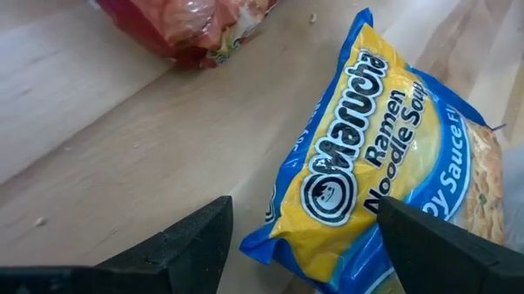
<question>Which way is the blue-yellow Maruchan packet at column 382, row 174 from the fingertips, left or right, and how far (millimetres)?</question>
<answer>26 mm right, more or less.</answer>
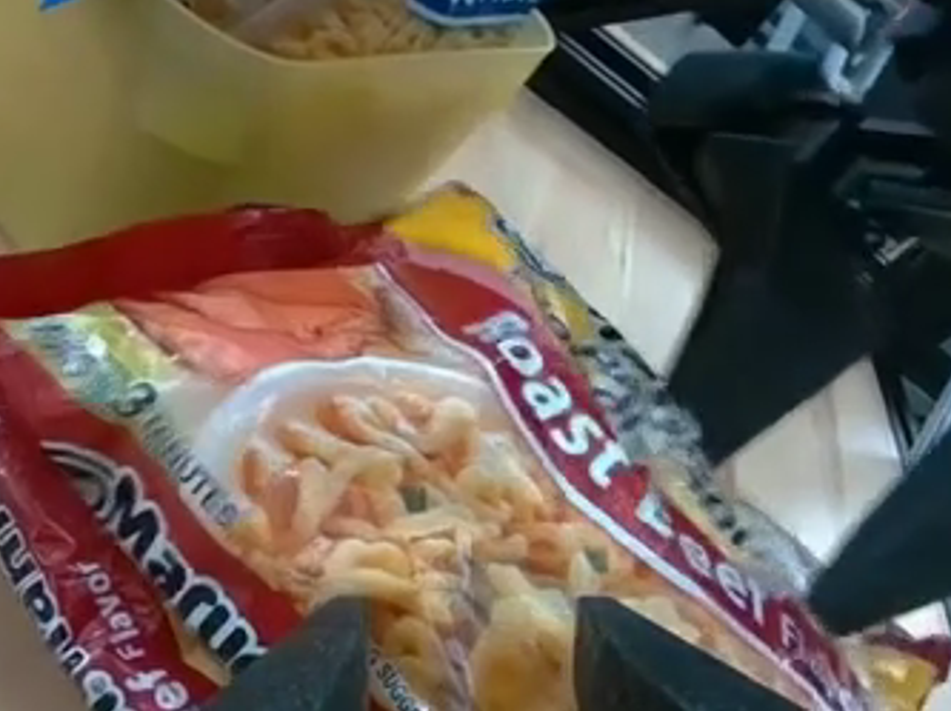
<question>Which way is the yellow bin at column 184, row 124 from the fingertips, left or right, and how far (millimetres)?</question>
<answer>44 mm left, more or less.</answer>
